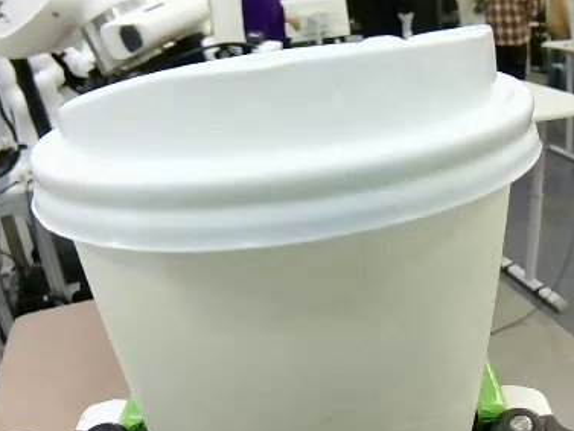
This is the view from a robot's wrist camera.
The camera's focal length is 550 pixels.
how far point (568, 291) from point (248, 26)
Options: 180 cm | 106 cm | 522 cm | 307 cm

307 cm

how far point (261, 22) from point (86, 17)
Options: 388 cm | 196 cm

388 cm

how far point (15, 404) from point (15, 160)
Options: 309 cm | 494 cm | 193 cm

193 cm

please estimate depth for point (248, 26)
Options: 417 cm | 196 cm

417 cm

